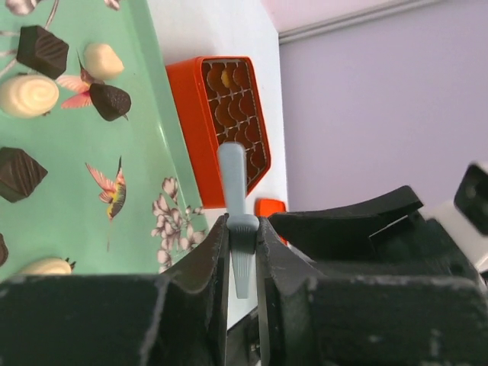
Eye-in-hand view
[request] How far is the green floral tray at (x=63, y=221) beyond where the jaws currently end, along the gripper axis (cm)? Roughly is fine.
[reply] 4
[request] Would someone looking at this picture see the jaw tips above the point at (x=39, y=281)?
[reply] yes
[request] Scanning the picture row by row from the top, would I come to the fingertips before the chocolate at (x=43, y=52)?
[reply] no
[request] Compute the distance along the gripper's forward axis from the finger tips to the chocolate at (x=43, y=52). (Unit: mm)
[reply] 116
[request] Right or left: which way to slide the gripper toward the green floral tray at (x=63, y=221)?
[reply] left
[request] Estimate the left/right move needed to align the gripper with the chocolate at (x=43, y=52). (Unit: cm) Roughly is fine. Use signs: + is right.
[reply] -14
